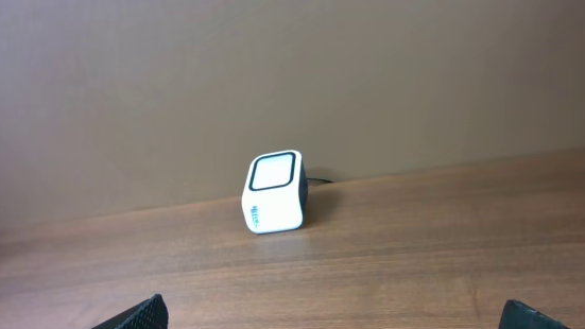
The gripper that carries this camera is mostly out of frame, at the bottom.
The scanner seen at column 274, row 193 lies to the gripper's left.
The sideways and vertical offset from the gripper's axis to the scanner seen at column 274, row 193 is 0.088 m to the left and 0.142 m down.
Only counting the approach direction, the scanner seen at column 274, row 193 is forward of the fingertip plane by 0.381 m.
